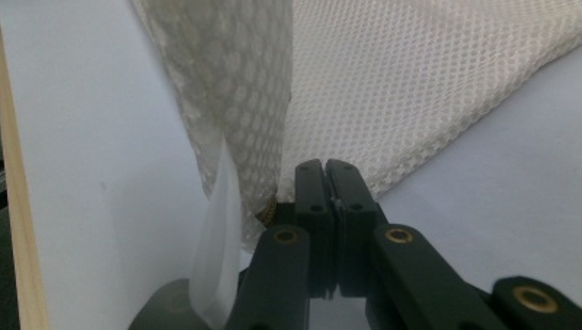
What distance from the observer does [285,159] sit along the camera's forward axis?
157 millimetres

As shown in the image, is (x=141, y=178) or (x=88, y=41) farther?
(x=88, y=41)

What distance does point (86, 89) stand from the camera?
0.23 meters

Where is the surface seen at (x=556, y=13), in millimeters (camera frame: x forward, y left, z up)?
(164, -140, 80)

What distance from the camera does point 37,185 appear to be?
0.619 feet

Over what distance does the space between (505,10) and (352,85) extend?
96 millimetres

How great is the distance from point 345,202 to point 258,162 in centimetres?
2.9

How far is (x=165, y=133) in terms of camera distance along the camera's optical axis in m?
0.19

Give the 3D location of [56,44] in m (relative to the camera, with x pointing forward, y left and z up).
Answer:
(0.278, 0.205, 0.105)

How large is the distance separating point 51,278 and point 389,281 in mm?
165

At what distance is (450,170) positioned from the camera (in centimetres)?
12.9

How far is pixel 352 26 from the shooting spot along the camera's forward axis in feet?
0.65

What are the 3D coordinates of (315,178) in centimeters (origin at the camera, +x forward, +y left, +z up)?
(9.3, -0.7, -0.4)

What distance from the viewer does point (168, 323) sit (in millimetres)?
51

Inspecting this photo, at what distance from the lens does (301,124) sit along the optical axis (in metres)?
0.17

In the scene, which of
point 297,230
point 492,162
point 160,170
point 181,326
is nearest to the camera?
point 181,326

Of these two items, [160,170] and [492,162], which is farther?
[160,170]

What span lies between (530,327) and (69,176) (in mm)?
219

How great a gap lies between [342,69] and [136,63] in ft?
0.52

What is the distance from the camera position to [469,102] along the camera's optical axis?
14.1 centimetres

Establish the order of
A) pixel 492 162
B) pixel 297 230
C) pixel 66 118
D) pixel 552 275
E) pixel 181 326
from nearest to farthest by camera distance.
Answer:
pixel 181 326 → pixel 297 230 → pixel 552 275 → pixel 492 162 → pixel 66 118

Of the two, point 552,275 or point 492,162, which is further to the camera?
point 492,162

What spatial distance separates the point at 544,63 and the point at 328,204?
0.477ft
